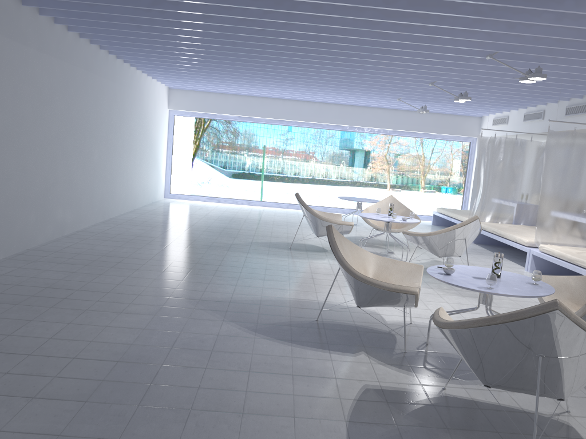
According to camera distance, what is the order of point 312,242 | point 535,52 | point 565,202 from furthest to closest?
point 312,242
point 565,202
point 535,52

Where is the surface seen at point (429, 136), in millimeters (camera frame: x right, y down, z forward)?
(3111, -1885, 11567)

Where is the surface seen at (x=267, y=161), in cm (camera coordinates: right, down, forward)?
(-66, -151, 1320)

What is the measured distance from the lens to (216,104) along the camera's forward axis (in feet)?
36.9

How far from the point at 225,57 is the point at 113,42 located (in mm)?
1480

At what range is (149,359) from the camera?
2.96 metres

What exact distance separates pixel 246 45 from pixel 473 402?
4711 millimetres

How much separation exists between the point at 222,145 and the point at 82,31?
7208 mm

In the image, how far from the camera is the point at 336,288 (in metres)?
4.94

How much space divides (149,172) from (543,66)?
7.24 meters

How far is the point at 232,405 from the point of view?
252 cm

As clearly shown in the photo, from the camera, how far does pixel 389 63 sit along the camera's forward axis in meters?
6.41

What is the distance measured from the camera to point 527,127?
361 inches

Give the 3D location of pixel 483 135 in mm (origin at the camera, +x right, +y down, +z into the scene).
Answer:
(4206, -1860, 11185)

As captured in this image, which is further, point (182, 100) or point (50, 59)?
point (182, 100)

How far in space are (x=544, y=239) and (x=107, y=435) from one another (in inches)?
239

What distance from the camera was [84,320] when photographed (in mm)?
3483

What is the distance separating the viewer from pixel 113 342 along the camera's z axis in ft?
10.4

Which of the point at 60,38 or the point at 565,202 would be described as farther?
the point at 565,202

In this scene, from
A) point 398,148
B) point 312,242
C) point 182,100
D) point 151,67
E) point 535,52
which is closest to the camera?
point 535,52

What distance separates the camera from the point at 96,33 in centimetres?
597

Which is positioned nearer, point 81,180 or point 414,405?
point 414,405

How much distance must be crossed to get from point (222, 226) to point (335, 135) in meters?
5.89
